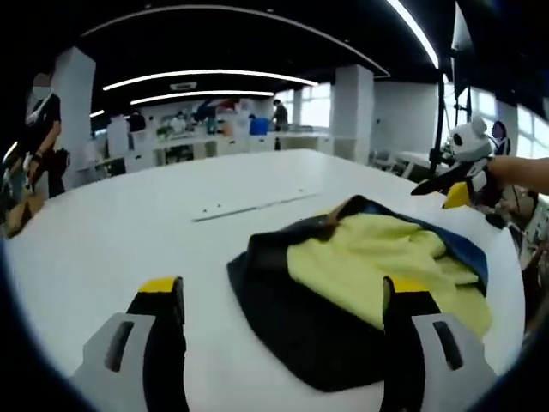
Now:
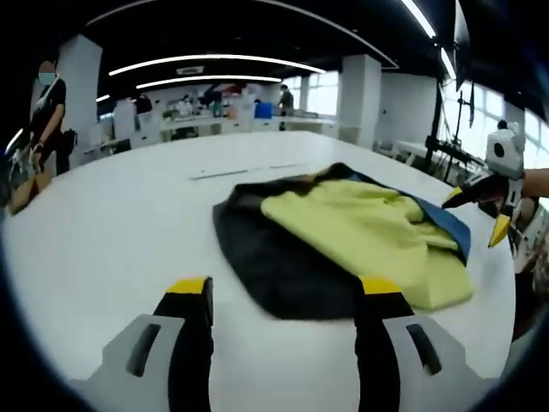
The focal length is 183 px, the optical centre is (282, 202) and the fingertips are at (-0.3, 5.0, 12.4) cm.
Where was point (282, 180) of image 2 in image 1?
[303, 226]
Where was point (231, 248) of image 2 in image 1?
[256, 318]
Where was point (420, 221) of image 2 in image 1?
[441, 256]
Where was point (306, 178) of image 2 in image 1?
[328, 221]
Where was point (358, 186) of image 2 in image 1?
[379, 222]
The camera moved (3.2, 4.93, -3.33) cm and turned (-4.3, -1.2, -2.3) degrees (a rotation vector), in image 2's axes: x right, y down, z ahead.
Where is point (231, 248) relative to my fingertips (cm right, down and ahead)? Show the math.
In image 1: (256, 318)
Lens distortion: too large to triangulate
Estimated depth ≈ 17.8 cm
Right of the camera ≈ -5.2 cm
Down from the camera ≈ 4.7 cm
From the fingertips = (right, down, depth) - fingertips = (-5.2, 4.7, 17.8) - (-0.3, 5.0, 12.4) = (-4.9, -0.3, 5.4) cm
Would closing now pinch that exact spot? no
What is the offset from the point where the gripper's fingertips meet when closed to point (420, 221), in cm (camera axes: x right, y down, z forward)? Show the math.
In image 1: (441, 256)
Lens distortion: too large to triangulate
Estimated depth ≈ 22.3 cm
Right of the camera ≈ 21.5 cm
Down from the camera ≈ 3.0 cm
From the fingertips = (right, down, depth) - fingertips = (21.5, 3.0, 22.3) - (-0.3, 5.0, 12.4) = (21.8, -2.0, 9.9) cm
Would closing now pinch that exact spot? no
